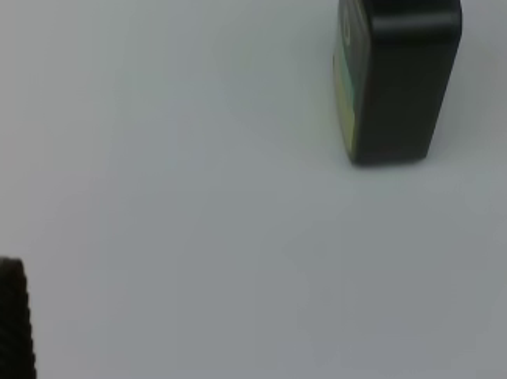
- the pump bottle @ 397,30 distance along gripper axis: 208 millimetres.
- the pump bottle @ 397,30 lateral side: Right.
